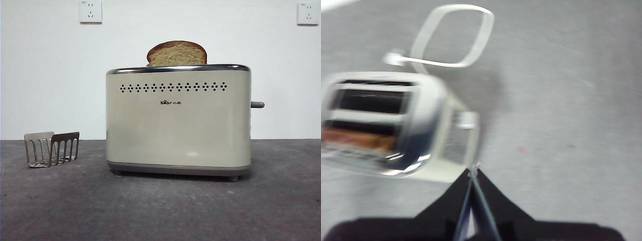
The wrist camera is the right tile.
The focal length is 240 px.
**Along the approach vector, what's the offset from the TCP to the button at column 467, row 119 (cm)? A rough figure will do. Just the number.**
23

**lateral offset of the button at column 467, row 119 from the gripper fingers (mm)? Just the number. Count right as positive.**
-13

